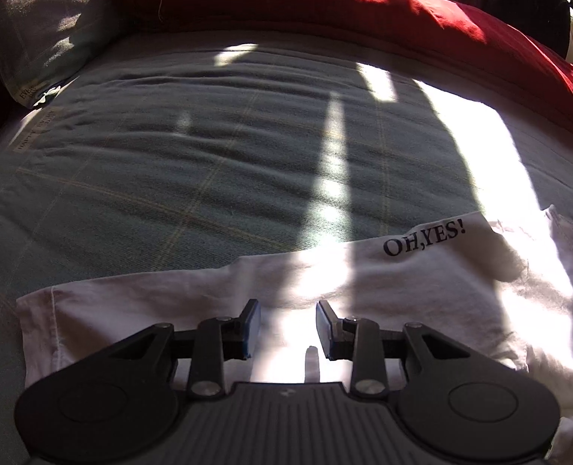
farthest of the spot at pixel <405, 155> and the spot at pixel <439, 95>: The spot at pixel <439, 95>.
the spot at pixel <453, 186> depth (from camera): 26.1 cm.
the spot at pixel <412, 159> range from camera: 27.6 cm.
